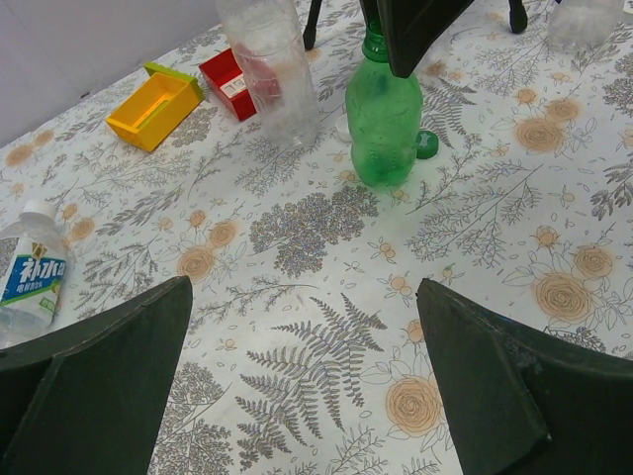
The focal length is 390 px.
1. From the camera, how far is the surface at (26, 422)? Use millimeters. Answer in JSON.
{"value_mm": 65}
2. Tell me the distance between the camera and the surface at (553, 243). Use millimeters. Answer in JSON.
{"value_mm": 327}
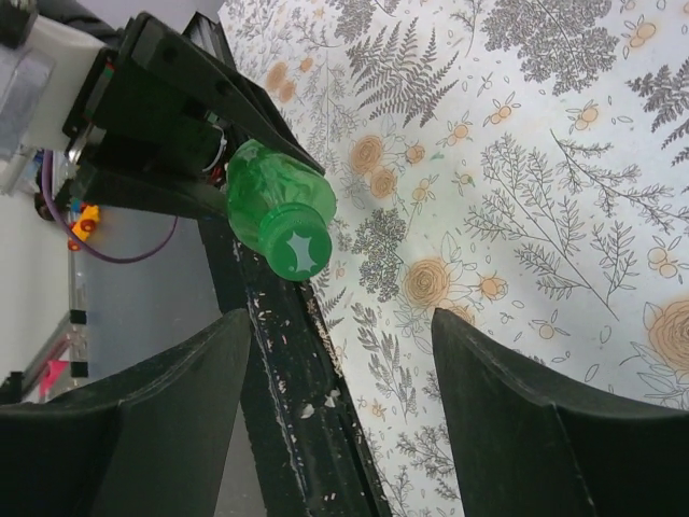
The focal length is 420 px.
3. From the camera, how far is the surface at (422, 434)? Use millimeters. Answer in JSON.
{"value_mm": 316}
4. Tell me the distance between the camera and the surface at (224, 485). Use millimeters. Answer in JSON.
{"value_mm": 447}
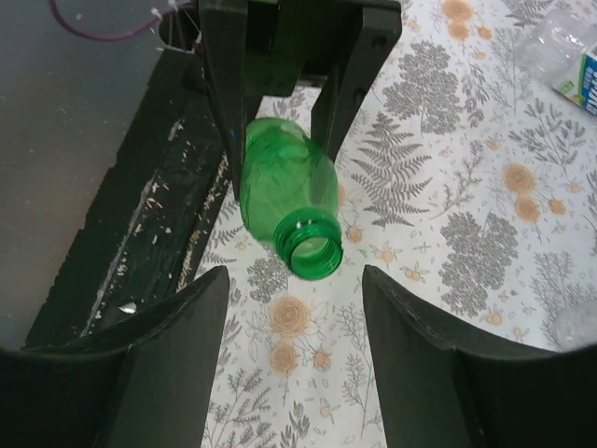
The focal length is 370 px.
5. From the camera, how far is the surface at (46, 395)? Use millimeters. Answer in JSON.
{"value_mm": 48}
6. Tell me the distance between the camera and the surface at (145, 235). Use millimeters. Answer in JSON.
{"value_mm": 410}
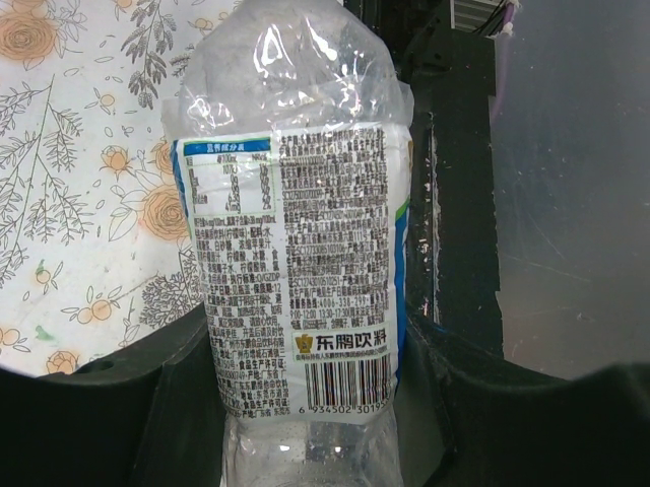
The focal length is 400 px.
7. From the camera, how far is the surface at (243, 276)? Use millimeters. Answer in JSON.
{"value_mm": 90}
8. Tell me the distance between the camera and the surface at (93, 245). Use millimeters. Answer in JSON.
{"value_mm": 260}
